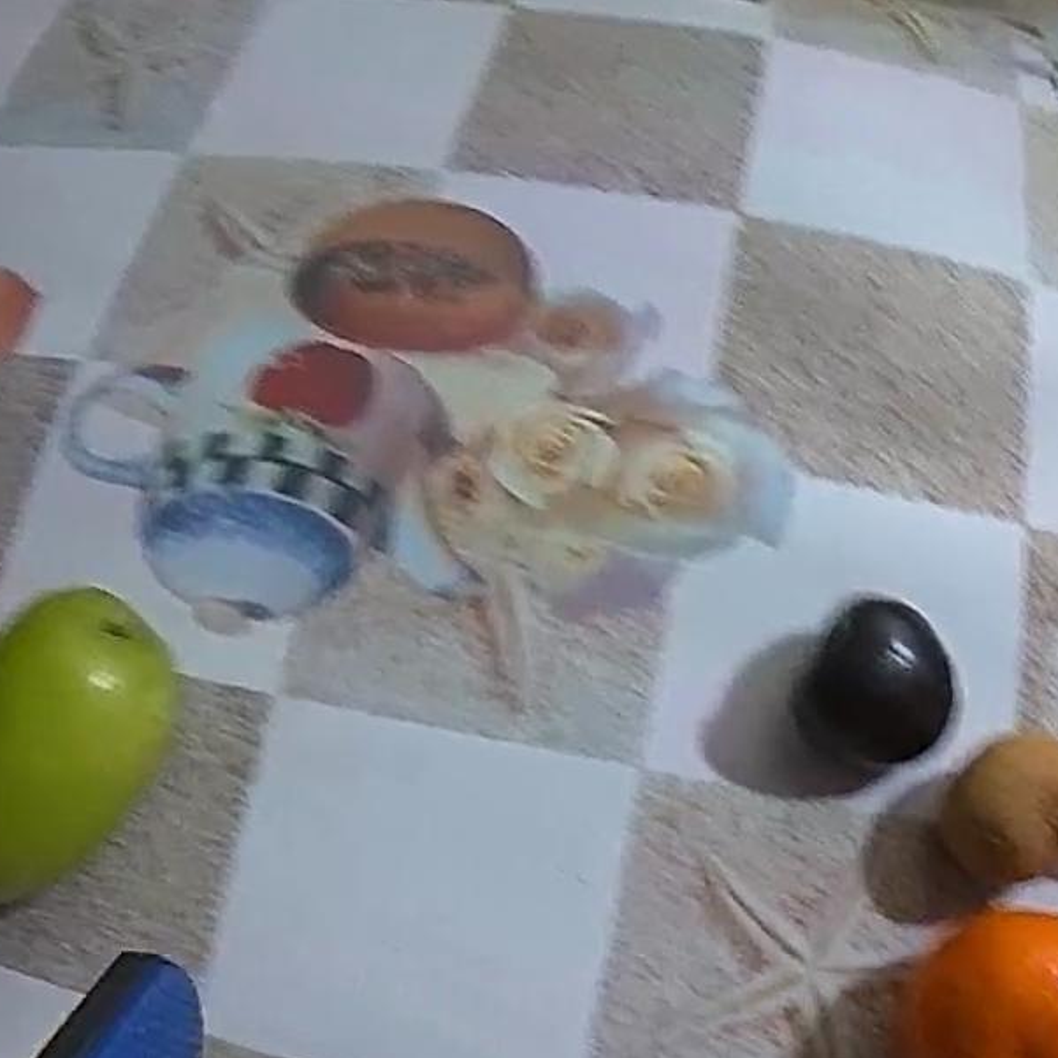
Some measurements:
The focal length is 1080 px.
1. In a top-to-bottom list of what's in the photo, would the green fruit near column 51, row 746 be placed after the orange near column 1009, row 1018? Answer in JSON.
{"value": "no"}
2. If an outpainting tool extended the scene outward past the green fruit near column 51, row 746, away from the dark plum, which border would grow, right or left? Answer in JSON.
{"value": "left"}
3. If every pixel's x is replaced by image width minus x, does the dark plum then sit to the left or right of the green fruit near column 51, row 746? Answer in JSON.
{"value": "left"}
4. If pixels are streamed from the bottom row upward, does the dark plum arrive before the orange near column 1009, row 1018? Answer in JSON.
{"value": "no"}
